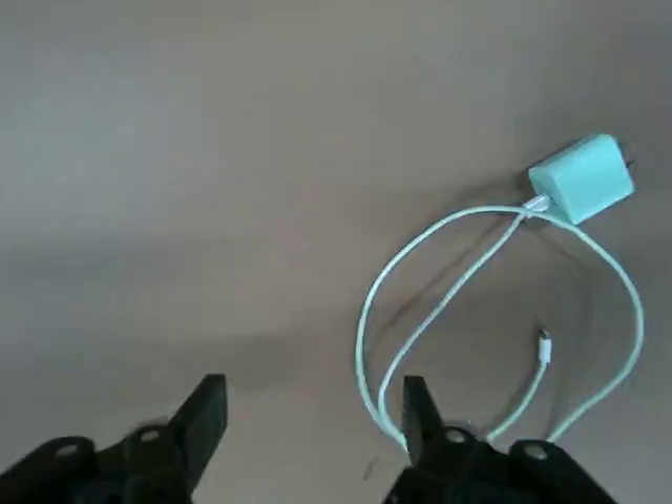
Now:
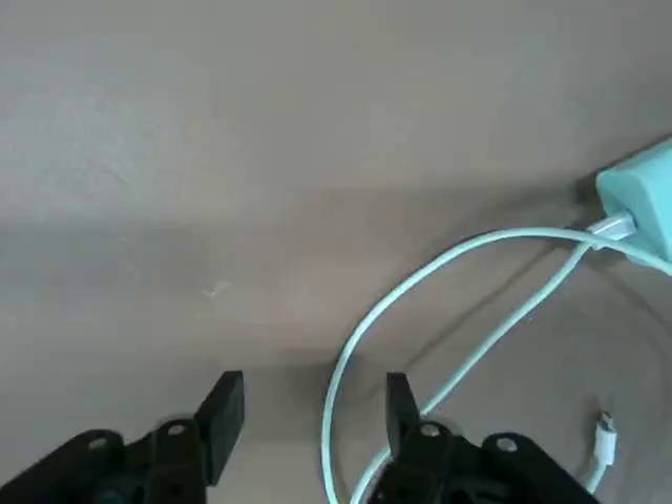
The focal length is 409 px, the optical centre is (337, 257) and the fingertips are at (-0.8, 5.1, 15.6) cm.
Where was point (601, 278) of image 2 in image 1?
[535, 237]
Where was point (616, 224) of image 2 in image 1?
[540, 201]
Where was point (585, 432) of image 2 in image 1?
[533, 342]
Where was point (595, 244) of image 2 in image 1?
[527, 214]
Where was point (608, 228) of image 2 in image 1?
[535, 204]
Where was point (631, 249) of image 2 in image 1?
[550, 216]
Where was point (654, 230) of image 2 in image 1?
[562, 204]
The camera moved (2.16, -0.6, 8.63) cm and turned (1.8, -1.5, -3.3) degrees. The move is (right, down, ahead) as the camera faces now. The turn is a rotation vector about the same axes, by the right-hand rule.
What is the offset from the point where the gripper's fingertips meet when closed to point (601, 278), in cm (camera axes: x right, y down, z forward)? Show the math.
In image 1: (535, 237)
Lens distortion: small
Without the rotation = (535, 237) rotated by (-1.8, 1.5, 3.3) degrees = (549, 262)
Shift in x = 549 − 601 = -52 px
Pixels from centre = 549 − 337 = 212 px
Depth = (focal length × move right − pixels from centre × move ahead) / shift = (409 × 2.16 − 212 × 8.63) / (-52) = (883.44 − 1829.56) / (-52) = -946.12 / (-52) = 18.2 cm
Right of the camera ≈ 11.9 cm
Down from the camera ≈ 0.9 cm
Offset = (right, down, depth) − fingertips = (11.9, 0.9, 18.2) − (-0.8, 5.1, 15.6) = (12.7, -4.2, 2.6) cm
Would closing now pinch that exact spot? no
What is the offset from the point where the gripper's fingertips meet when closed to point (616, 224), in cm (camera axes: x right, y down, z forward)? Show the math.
In image 1: (540, 201)
Lens distortion: small
Without the rotation = (540, 201) rotated by (-1.8, 1.5, 3.3) degrees = (555, 226)
Shift in x = 555 − 616 = -61 px
Pixels from centre = 555 − 337 = 218 px
Depth = (focal length × move right − pixels from centre × move ahead) / shift = (409 × 2.16 − 218 × 8.63) / (-61) = (883.44 − 1881.34) / (-61) = -997.9 / (-61) = 16.4 cm
Right of the camera ≈ 11.4 cm
Down from the camera ≈ -1.4 cm
Offset = (right, down, depth) − fingertips = (11.4, -1.4, 16.4) − (-0.8, 5.1, 15.6) = (12.2, -6.5, 0.8) cm
Would closing now pinch that exact spot? no
